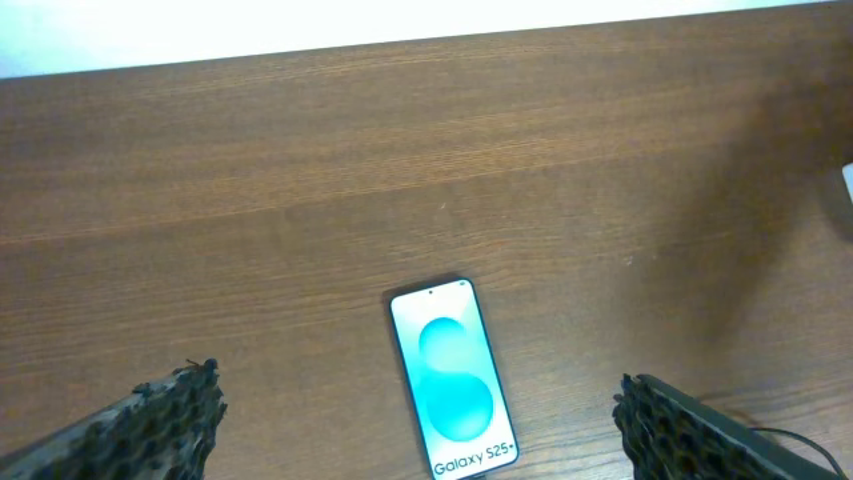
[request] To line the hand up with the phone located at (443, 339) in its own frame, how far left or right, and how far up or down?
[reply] 13 millimeters to the right / 164 millimeters down
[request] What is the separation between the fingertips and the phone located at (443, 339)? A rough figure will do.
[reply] About 277 millimeters
